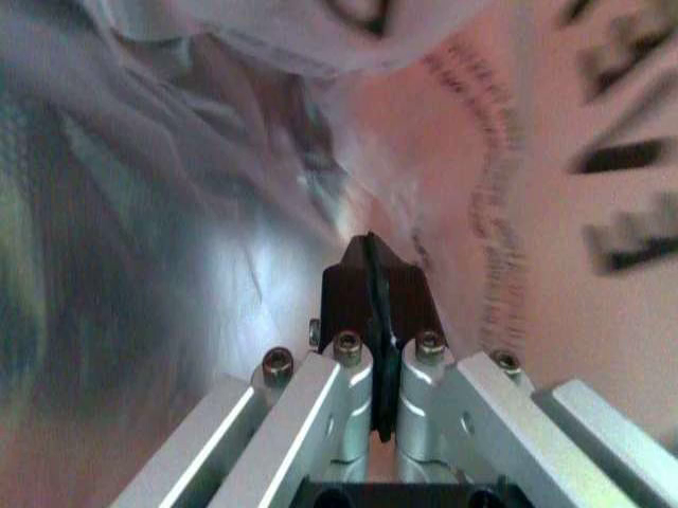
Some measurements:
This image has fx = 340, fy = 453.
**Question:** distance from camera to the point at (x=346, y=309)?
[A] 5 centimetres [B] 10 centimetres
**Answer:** [B] 10 centimetres

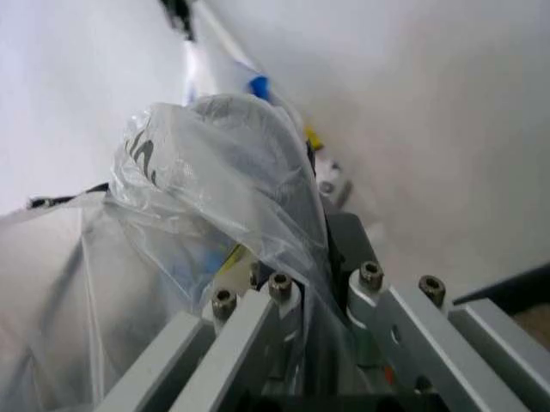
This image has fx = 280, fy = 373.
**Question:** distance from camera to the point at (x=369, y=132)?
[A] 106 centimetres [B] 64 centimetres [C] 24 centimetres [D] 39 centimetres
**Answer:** [D] 39 centimetres

